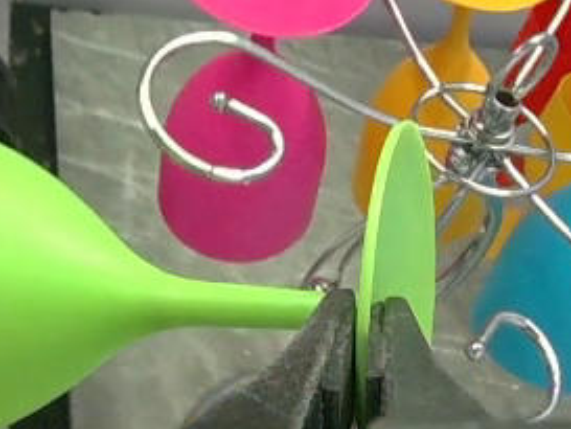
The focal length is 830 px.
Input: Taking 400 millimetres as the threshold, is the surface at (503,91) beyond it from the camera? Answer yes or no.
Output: no
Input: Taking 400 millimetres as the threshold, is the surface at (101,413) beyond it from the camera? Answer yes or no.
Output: yes
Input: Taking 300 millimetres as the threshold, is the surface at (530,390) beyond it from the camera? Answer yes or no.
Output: yes
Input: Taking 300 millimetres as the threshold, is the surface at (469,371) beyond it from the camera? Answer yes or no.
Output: yes
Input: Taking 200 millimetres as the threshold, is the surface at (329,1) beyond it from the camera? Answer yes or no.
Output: yes
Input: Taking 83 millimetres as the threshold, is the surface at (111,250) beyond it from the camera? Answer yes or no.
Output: yes
